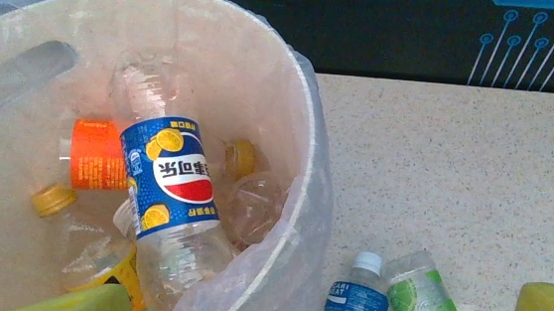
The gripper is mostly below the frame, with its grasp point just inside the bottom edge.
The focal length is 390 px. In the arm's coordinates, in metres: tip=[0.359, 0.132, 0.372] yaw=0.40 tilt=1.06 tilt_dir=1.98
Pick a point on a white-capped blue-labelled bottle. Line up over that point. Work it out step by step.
White-capped blue-labelled bottle: pixel (355, 309)
Spot straight below the gripper: below the image
Offset right in the image ≈ 0.027 m
Offset up in the image ≈ 0.067 m
Image right, in the arm's axes = (cos(yaw), sin(yaw)) = (cos(0.40), sin(0.40)) = (0.921, 0.389)
Image up, in the arm's axes = (-sin(yaw), cos(yaw)) = (-0.389, 0.921)
Move = offset right · image right + offset up · image up = 0.027 · (0.921, 0.389) + 0.067 · (-0.389, 0.921) = (-0.001, 0.072) m
Goal = tip + move = (0.359, 0.132) + (-0.001, 0.072) = (0.358, 0.204) m
Distance to move = √((-0.001)² + 0.072²) = 0.072 m
Lined up before moving (within 0.02 m)? 0.072 ≥ 0.02, so no
